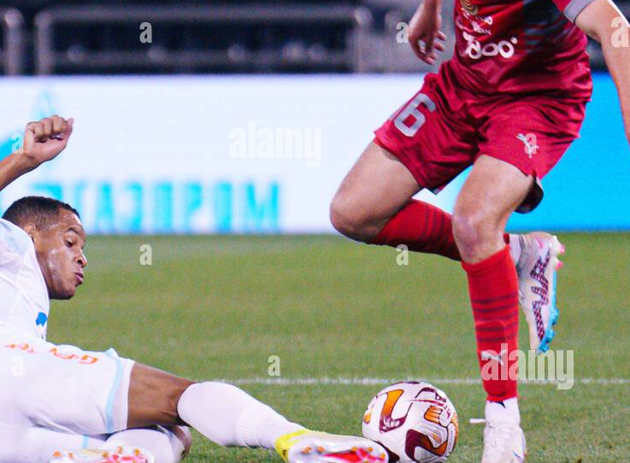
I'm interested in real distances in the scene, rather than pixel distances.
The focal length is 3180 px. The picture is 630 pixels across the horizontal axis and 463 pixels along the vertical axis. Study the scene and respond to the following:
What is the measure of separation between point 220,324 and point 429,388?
6.36 metres

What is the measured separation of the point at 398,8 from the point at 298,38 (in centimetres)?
116

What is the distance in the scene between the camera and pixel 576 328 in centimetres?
1513

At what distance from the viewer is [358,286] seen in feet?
61.1

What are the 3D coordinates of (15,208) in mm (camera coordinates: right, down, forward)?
(-890, -67, 9443)

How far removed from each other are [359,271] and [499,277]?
1111 cm

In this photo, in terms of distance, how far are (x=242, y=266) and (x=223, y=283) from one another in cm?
169

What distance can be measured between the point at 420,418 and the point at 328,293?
9.17m

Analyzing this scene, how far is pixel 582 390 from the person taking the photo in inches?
463

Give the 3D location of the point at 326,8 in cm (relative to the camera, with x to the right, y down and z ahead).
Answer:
(10, -190, 2696)

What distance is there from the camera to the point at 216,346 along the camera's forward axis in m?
13.9

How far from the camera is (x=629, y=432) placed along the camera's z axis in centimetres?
1003

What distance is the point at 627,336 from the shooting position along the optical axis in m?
14.7

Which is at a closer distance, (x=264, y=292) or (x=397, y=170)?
(x=397, y=170)

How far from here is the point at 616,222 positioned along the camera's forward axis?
933 inches

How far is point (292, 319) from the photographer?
15.8 metres

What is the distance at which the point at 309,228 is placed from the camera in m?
24.0

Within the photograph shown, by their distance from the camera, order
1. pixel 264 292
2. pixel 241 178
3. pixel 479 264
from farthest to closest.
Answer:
pixel 241 178 → pixel 264 292 → pixel 479 264

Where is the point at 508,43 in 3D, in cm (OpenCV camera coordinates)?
(60, -58, 984)

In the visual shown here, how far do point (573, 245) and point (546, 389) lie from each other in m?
10.9

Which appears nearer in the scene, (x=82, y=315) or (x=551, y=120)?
(x=551, y=120)

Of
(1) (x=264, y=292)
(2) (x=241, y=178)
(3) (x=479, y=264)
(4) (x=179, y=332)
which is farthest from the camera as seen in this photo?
(2) (x=241, y=178)

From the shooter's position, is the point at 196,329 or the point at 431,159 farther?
the point at 196,329
